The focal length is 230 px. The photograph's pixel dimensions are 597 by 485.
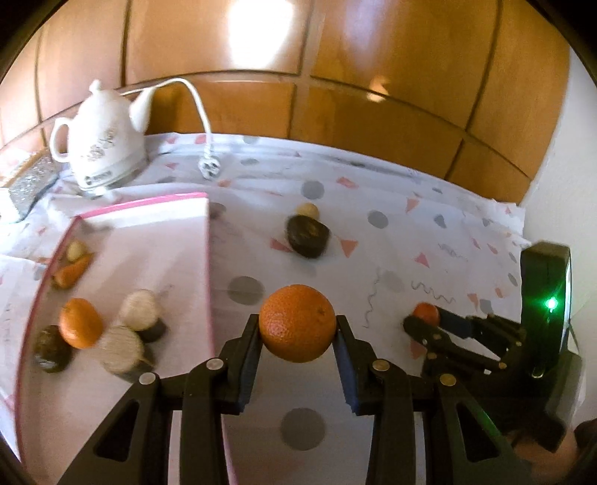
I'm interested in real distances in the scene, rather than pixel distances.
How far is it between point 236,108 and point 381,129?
29.2 cm

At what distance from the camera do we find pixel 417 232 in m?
0.311

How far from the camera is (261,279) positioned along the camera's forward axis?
0.204 meters

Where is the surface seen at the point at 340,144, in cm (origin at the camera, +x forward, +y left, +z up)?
(41.9, -9.0, 23.5)

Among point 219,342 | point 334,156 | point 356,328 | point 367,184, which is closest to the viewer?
point 219,342

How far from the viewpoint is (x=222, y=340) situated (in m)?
0.157

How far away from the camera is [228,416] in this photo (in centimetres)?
12.0

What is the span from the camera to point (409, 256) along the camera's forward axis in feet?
0.889

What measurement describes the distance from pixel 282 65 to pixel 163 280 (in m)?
0.395

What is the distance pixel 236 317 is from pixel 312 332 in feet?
0.311

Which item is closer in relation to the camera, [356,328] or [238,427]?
[238,427]

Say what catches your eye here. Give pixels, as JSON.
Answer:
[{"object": "pink-rimmed box", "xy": [203, 261]}, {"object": "dark fruit", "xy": [50, 353]}, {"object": "glittery box", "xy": [26, 183]}]

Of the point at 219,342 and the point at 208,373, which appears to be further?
the point at 219,342

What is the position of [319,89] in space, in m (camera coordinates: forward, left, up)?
(0.338, -0.044, 0.316)

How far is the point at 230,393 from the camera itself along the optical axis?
0.218 feet

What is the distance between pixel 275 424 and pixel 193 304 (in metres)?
0.111

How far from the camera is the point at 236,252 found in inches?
8.66

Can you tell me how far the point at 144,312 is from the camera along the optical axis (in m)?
0.132
